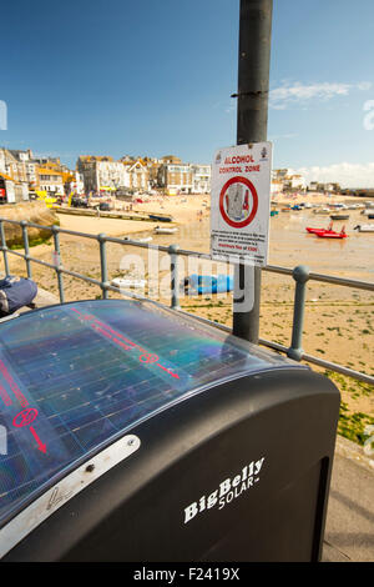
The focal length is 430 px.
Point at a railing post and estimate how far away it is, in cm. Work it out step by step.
Pixel: (298, 312)
Edges: (294, 360), (302, 265)
Size in pixels = √((302 − 294)² + (360 − 265)²) = 95 px
True size ≈ 60.0 cm
Distance = focal length × true size / size in pixels = 430 × 60.0 / 95 = 271.6 cm
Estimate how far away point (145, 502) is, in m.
1.214
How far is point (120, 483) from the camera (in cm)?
118.8
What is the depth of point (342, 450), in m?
2.689
